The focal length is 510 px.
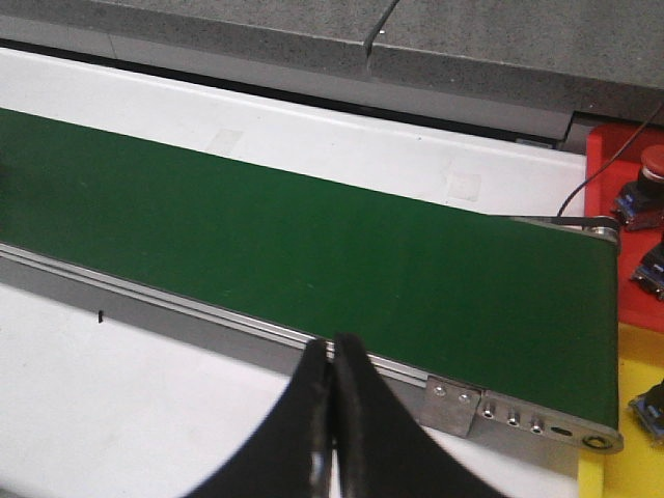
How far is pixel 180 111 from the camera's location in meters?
0.637

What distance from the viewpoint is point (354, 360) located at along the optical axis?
9.9 centimetres

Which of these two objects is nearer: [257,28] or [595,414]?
[595,414]

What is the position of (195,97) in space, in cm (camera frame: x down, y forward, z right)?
(-17.9, 65.6, -17.0)

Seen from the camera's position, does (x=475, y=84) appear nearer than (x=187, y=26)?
Yes

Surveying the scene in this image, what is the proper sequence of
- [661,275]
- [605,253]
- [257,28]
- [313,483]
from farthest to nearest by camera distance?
[257,28] > [661,275] > [605,253] > [313,483]

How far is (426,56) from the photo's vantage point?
0.532 m

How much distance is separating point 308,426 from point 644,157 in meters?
0.468

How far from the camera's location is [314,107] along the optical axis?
638 millimetres

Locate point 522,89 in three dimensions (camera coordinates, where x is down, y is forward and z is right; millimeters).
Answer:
(-150, 523, 197)

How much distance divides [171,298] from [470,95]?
37.5 cm

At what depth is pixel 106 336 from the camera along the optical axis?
430 millimetres

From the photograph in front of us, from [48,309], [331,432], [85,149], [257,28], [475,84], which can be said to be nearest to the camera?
[331,432]

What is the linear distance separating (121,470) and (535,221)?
0.355 metres

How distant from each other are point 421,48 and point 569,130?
0.182m

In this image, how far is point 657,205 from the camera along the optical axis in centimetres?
46.3

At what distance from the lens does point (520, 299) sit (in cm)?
35.8

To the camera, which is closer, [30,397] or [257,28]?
[30,397]

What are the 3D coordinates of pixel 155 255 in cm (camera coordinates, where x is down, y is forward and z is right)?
(1.4, 39.2, -13.3)

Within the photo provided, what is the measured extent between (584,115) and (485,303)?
29.0cm

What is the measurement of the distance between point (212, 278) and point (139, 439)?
0.411 ft

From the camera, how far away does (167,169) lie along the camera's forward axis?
1.506 ft

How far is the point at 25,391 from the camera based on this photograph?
0.398 meters
